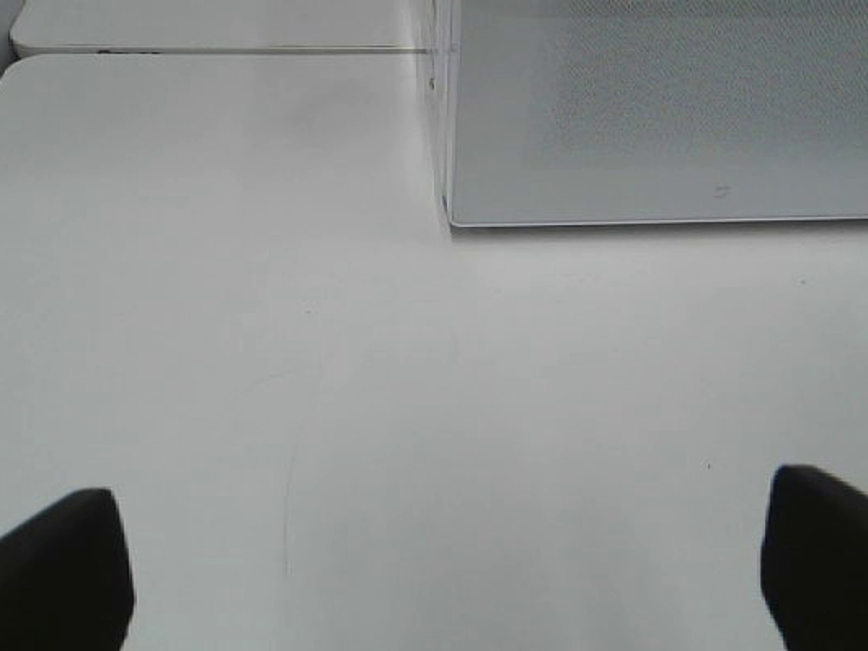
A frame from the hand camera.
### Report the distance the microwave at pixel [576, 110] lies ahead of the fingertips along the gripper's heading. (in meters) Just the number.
0.386

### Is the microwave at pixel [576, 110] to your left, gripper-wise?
no

